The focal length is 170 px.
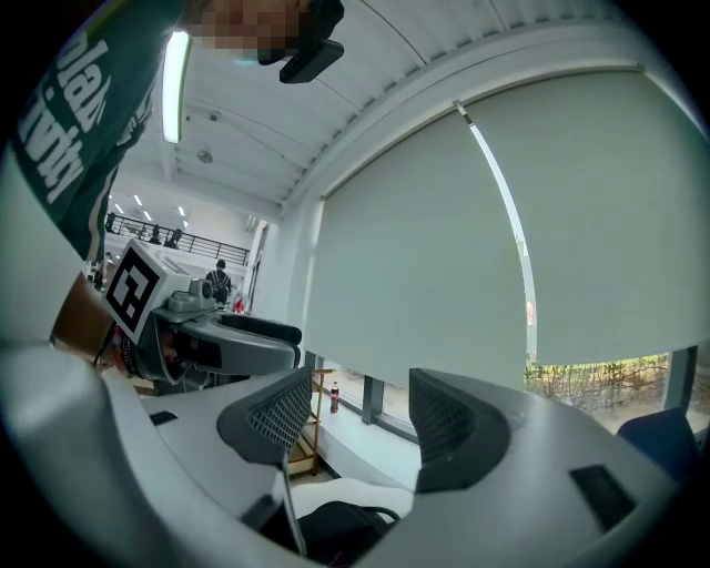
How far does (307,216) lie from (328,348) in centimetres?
164.6

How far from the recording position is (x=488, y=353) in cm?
57.3

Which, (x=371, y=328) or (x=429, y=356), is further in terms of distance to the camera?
(x=371, y=328)

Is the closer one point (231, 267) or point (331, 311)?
point (331, 311)

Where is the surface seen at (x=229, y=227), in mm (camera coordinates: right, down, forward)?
(-5802, -2527, 6295)

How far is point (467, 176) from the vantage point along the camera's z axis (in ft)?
2.58

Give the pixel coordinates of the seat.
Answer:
(345, 488)

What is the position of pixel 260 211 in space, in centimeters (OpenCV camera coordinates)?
(-171.0, -127.2, 257.0)

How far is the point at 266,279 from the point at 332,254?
1.71 m

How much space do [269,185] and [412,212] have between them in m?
2.45

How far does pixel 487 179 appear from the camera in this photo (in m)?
0.70

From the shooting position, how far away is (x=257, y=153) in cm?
167.8

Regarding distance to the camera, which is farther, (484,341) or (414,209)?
(414,209)

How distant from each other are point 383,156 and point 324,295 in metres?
1.50

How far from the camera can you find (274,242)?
9.406ft

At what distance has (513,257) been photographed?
0.58m

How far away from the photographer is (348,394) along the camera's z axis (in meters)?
1.36

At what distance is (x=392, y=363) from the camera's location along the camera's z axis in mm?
908

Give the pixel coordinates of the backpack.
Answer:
[334, 530]
